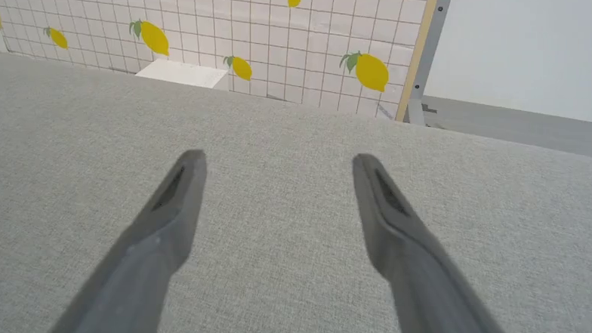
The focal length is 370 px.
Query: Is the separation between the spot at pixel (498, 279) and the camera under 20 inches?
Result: Yes.
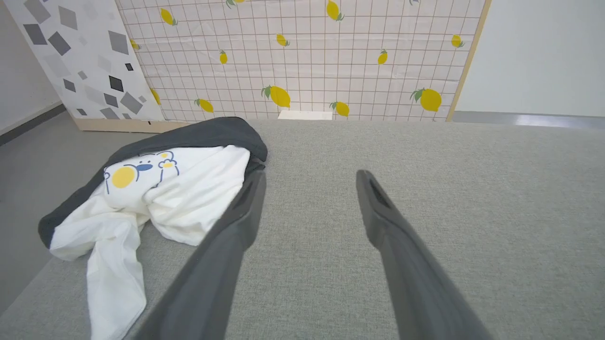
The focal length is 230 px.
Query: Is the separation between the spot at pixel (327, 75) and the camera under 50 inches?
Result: Yes.
